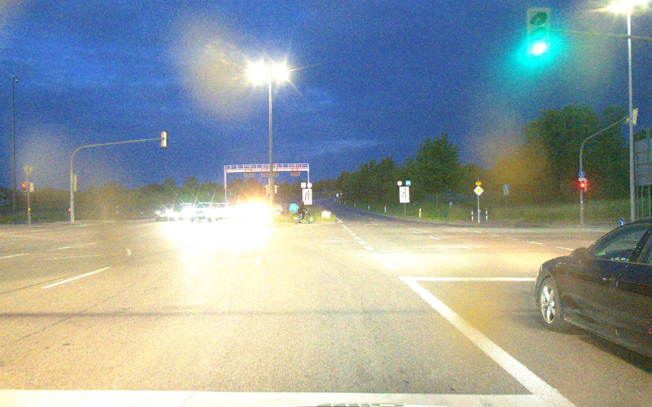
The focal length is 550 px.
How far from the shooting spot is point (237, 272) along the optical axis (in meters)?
12.8

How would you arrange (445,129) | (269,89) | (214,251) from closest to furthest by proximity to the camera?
1. (214,251)
2. (269,89)
3. (445,129)

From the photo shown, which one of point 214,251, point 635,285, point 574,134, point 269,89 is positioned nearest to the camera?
point 635,285

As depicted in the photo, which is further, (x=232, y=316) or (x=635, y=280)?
(x=232, y=316)

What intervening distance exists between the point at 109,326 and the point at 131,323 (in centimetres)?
31

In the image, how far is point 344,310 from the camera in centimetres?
812

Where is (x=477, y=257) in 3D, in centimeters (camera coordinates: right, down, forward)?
(447, 166, 1669)

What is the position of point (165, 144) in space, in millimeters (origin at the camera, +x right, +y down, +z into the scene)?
(-12649, -4013, 41852)

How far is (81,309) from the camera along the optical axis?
8189 mm

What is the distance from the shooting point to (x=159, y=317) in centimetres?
755

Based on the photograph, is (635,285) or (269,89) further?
(269,89)

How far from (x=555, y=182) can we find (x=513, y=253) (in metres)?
40.9

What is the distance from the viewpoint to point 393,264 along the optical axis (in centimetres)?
1452

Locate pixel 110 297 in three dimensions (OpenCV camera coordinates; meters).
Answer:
(-3.68, 1.56, 9.17)

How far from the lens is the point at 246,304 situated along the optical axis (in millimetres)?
8528

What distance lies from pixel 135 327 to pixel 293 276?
18.1 ft

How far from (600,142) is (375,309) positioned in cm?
5321

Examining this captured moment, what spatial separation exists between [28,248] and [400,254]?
44.6 ft

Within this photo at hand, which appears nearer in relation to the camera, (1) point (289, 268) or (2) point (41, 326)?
(2) point (41, 326)

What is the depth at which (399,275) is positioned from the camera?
12.2m

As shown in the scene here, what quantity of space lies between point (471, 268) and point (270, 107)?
30514mm

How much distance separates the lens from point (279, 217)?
47.4m

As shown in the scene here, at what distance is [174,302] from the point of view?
344 inches
